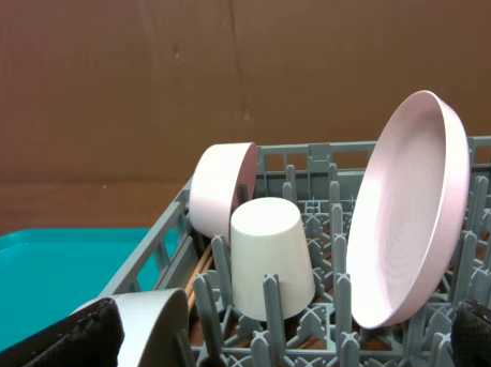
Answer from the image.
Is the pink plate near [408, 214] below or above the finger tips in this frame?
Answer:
Above.
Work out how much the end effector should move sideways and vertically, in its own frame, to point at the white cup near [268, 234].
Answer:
1.4 centimeters to the left / 6.7 centimeters down.
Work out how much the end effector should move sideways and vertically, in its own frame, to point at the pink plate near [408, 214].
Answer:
10.3 centimeters to the right / 6.8 centimeters down.
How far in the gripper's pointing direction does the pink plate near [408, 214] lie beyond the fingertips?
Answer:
18.6 centimeters.
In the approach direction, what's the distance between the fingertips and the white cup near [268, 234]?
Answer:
15.1 centimeters.
